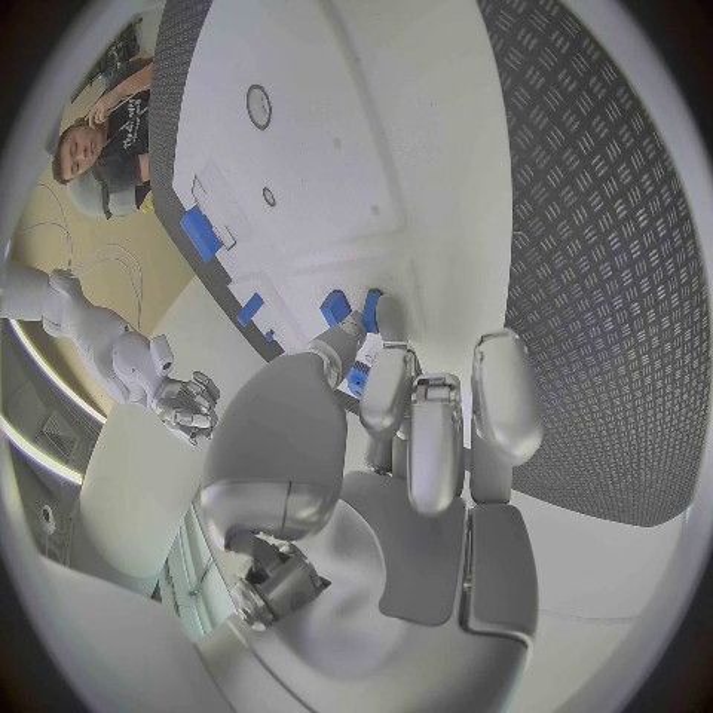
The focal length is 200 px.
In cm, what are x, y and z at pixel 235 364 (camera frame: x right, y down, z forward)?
(-72.5, 3.1, 105.0)

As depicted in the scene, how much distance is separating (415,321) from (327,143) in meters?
0.10

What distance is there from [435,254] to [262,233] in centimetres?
15.1

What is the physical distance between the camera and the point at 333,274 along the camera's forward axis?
0.14m

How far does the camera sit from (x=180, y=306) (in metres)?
1.19

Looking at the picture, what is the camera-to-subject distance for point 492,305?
0.305ft

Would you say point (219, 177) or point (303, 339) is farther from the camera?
point (303, 339)

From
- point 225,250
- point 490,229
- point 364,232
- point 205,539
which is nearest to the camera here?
point 490,229

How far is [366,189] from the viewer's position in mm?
83

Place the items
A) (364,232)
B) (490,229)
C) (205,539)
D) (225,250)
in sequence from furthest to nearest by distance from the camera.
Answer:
(205,539)
(225,250)
(364,232)
(490,229)

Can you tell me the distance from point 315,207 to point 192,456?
4.286ft

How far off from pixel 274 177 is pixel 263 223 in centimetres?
5.0

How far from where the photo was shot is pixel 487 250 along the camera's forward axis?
77mm

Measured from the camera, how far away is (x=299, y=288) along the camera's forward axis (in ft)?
0.61

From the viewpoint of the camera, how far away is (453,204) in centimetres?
7.1

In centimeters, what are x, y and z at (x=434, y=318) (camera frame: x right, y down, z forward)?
(4.7, -2.0, 12.2)

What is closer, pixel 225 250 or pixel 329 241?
pixel 329 241

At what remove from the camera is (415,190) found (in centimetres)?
7.6

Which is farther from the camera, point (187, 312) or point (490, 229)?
point (187, 312)

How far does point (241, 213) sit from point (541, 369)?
261mm

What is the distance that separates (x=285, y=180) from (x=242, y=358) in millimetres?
1181

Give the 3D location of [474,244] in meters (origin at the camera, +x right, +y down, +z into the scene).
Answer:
(0.052, -0.042, 0.078)

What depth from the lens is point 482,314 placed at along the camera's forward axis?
10.0 centimetres
